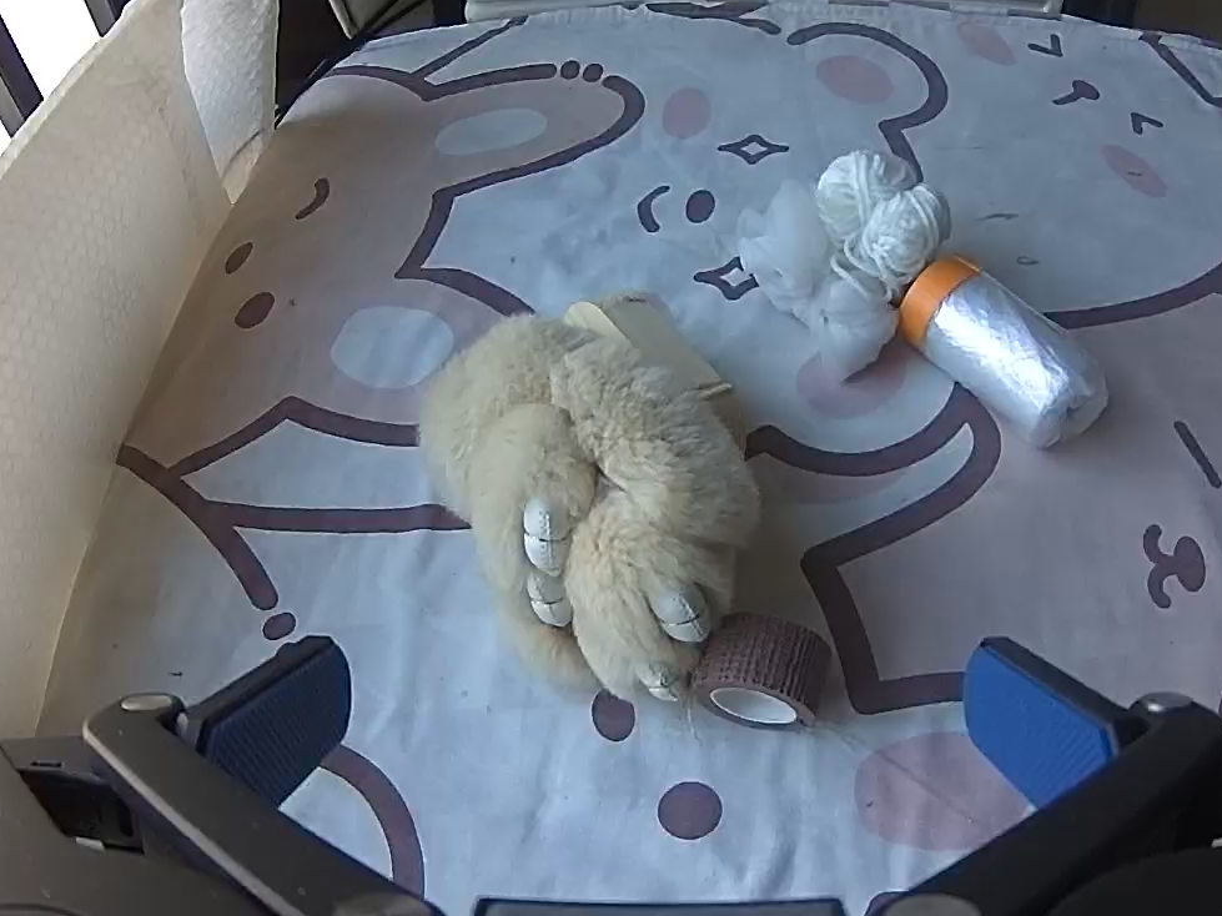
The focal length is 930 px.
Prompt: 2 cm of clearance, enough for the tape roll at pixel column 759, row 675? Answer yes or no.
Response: No.

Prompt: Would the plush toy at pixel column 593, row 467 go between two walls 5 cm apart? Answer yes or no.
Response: No.

